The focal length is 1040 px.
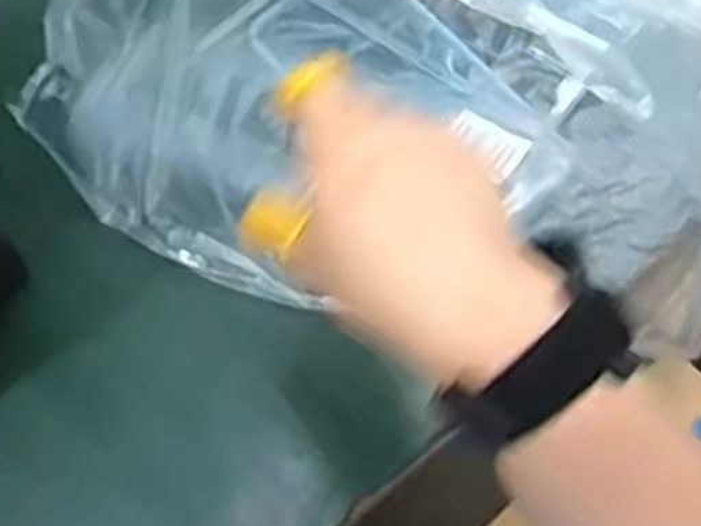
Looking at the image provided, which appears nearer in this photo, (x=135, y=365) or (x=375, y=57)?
(x=135, y=365)

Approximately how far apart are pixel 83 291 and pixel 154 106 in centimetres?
10.1

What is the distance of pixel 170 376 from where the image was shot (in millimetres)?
497

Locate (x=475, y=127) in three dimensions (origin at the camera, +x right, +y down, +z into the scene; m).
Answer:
(0.064, -0.070, 0.532)

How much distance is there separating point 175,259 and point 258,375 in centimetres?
6.8

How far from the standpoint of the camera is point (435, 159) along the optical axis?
339 mm

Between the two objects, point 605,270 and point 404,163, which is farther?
point 605,270

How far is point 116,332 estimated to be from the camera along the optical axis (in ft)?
1.622

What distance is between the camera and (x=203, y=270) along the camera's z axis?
0.486 m

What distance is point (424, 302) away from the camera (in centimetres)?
31.5

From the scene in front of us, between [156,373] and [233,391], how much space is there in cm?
3.8

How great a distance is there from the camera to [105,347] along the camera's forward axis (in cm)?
49.1

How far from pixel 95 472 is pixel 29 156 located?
153 mm

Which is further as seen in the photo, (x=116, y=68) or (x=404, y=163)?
(x=116, y=68)

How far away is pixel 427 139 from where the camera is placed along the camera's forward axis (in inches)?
13.58

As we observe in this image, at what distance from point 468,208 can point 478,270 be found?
0.89 inches

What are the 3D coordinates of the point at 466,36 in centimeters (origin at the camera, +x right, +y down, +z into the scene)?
(6.2, -12.2, 55.6)

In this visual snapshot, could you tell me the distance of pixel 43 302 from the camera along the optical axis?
49.0 cm

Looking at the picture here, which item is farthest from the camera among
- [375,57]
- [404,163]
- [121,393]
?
[375,57]

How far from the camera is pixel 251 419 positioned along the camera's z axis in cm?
49.8

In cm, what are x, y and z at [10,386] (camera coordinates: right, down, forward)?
(-15.5, 5.6, 47.4)

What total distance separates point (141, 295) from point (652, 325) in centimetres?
25.1

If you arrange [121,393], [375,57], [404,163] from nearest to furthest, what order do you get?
[404,163], [121,393], [375,57]
